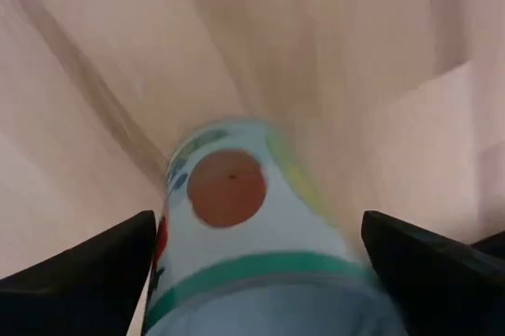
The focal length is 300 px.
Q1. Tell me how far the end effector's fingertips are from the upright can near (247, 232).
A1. 3.3 cm, roughly.

